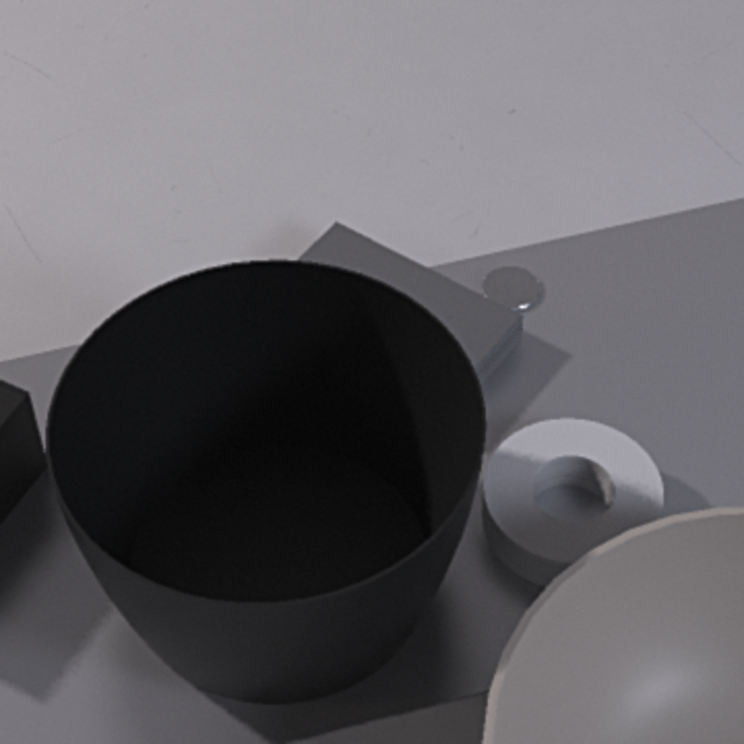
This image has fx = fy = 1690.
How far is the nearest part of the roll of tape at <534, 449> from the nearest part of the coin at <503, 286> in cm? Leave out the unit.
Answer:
7.6
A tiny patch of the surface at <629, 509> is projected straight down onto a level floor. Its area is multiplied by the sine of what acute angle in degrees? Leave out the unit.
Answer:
90
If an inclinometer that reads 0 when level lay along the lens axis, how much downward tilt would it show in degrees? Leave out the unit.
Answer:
50
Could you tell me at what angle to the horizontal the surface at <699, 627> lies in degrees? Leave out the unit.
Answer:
46
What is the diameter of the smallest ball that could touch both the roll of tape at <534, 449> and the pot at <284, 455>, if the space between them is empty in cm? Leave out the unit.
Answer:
1.8
